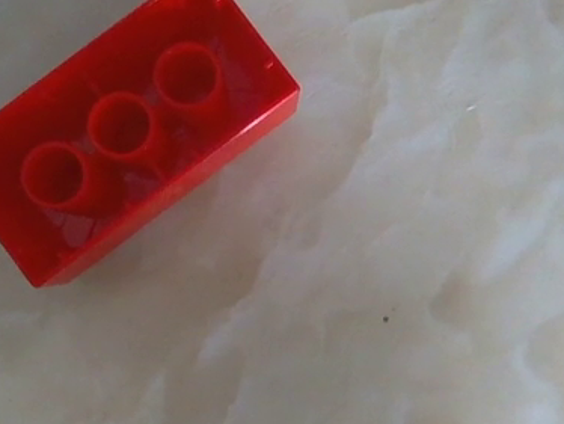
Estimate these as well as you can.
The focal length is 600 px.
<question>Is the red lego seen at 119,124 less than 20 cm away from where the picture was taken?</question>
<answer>yes</answer>
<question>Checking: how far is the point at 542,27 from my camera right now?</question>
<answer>14.2 cm</answer>
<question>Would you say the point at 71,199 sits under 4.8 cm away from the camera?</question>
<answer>no</answer>
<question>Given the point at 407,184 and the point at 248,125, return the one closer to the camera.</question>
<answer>the point at 248,125</answer>
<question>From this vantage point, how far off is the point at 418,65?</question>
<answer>14.0 cm</answer>
